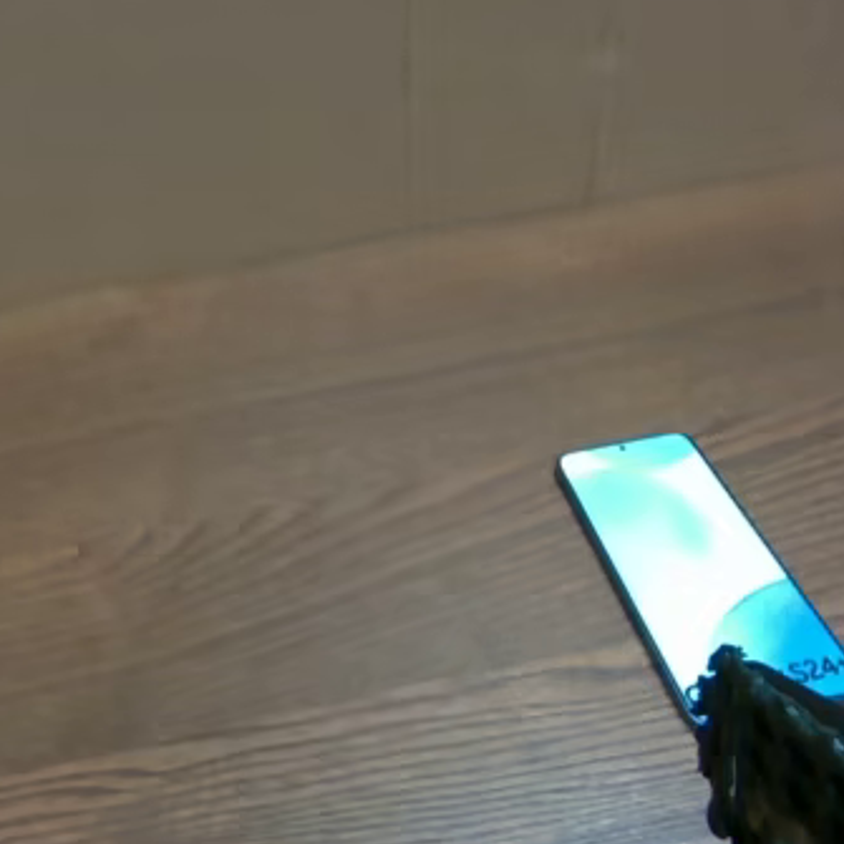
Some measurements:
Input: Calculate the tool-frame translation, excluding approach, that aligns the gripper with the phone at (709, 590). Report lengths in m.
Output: Right by 0.176 metres and down by 0.167 metres
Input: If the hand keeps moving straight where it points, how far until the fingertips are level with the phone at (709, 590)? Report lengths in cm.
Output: 22.5 centimetres
